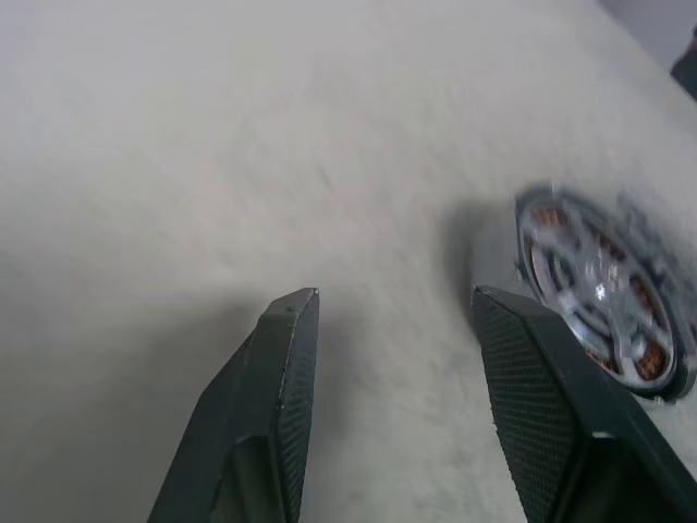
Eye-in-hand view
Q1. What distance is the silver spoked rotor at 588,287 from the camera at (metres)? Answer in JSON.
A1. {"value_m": 0.165}

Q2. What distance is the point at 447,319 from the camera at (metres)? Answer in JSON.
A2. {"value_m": 0.153}

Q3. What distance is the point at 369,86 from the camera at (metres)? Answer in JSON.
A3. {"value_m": 0.215}

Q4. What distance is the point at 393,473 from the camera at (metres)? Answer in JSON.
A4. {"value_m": 0.111}

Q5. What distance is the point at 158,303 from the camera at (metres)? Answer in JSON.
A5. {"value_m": 0.112}

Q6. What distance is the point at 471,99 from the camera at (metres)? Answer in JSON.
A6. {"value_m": 0.255}

